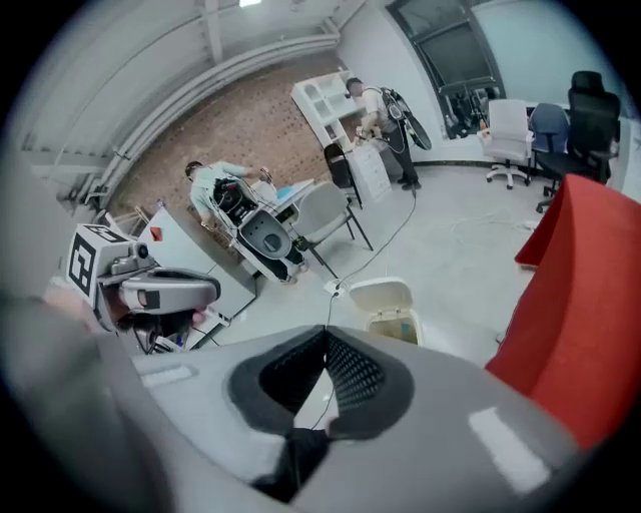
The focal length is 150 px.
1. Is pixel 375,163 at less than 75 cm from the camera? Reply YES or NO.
NO
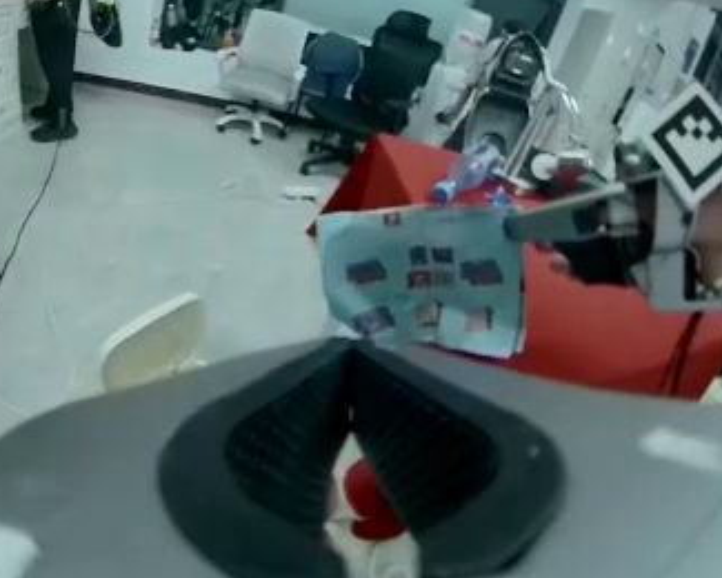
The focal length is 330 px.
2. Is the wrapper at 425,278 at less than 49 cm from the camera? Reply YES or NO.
YES
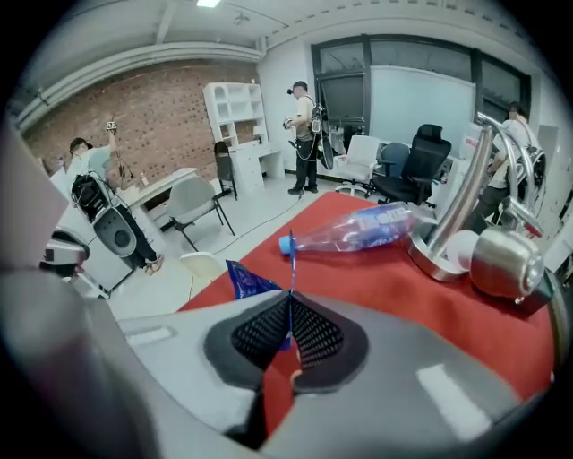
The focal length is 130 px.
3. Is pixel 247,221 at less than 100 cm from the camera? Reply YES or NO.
NO
